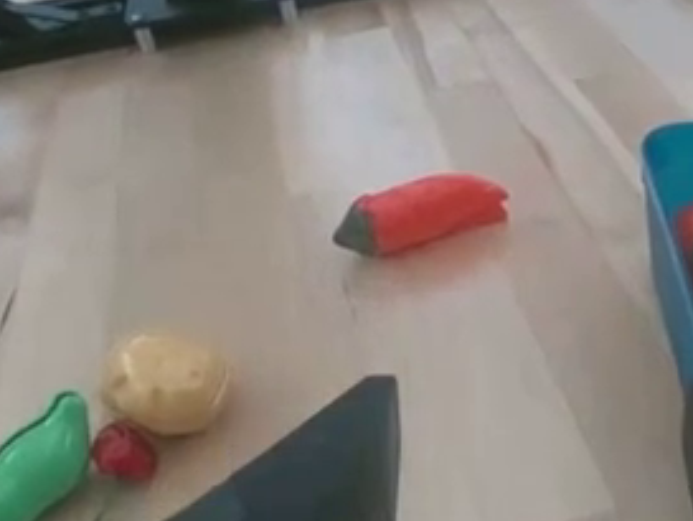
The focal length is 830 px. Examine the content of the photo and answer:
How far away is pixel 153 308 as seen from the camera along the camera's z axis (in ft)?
1.366

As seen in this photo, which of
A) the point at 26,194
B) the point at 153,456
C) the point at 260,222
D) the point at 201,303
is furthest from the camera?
the point at 26,194

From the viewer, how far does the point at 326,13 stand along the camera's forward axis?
0.651 m

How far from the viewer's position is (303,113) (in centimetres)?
53.8

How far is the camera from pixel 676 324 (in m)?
0.297

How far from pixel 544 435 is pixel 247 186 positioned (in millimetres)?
244

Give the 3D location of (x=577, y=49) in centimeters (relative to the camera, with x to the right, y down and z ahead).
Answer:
(15.7, -14.3, 54.2)

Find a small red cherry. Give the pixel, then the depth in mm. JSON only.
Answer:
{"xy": [123, 451], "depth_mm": 325}

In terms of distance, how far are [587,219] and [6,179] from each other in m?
0.354

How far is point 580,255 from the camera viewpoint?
0.385 meters

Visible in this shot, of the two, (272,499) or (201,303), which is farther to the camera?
(201,303)

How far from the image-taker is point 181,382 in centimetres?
32.9

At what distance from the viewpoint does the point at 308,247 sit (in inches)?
16.94

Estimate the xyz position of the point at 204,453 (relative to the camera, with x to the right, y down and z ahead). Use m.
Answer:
(-0.056, 0.078, 0.340)

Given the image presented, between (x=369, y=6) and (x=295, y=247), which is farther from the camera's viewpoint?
(x=369, y=6)

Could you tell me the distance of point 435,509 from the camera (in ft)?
0.974

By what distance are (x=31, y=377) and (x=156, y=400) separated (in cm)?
9.6

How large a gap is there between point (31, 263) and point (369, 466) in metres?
0.416
